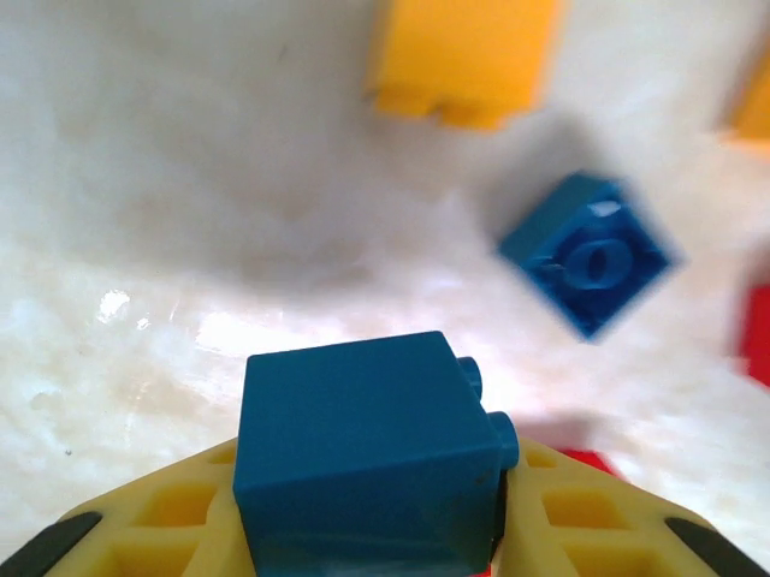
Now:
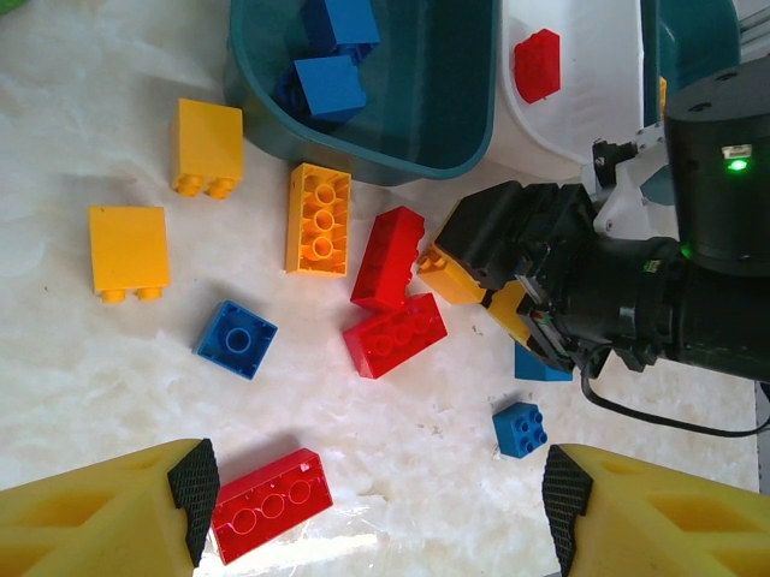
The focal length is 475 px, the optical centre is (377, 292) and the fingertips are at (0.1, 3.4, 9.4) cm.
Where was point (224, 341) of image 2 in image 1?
[566, 257]
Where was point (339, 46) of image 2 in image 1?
out of view
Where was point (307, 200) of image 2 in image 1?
out of view
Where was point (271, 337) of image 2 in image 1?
[649, 277]
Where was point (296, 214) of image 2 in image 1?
out of view
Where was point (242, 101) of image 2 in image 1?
out of view
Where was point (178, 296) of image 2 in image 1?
[505, 134]
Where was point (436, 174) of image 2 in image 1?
out of view
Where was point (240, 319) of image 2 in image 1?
[607, 225]
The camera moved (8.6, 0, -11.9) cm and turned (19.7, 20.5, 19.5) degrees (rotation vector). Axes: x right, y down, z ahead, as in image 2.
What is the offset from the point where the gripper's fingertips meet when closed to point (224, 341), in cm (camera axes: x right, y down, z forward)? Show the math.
Match in image 1: (566, 257)
Lens distortion: small
With the camera's turn undone = (566, 257) rotated by (-19.7, -20.5, -19.5) degrees = (396, 388)
Disparity in x = 396 - 224 = 172 px
Pixels from centre = 396 - 377 = 19 px
Depth = (focal length * move right - pixels from centre * move ahead) / disparity = (475 * 8.6 - 19 * (-11.9)) / 172 = (4085 - (-226.1)) / 172 = 4311.1 / 172 = 25.1 cm
Right of the camera = (x - centre x) * depth / focal length = (224 - 377) * 25.1 / 475 = -8.1 cm
Down from the camera = (y - centre y) * depth / focal length = (341 - 292) * 25.1 / 475 = 2.6 cm
Offset = (right, down, depth) - fingertips = (-8.1, 2.6, 25.1) - (0.1, 3.4, 9.4) = (-8.2, -0.8, 15.7) cm
Between the fingers? no
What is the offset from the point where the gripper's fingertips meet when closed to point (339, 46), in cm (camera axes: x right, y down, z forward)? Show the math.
Match in image 1: out of view, so can't triangulate
Depth: about 28.4 cm
Right of the camera: about -2.2 cm
Down from the camera: about -14.9 cm
Offset = (right, down, depth) - fingertips = (-2.2, -14.9, 28.4) - (0.1, 3.4, 9.4) = (-2.3, -18.3, 19.0) cm
Between the fingers? no
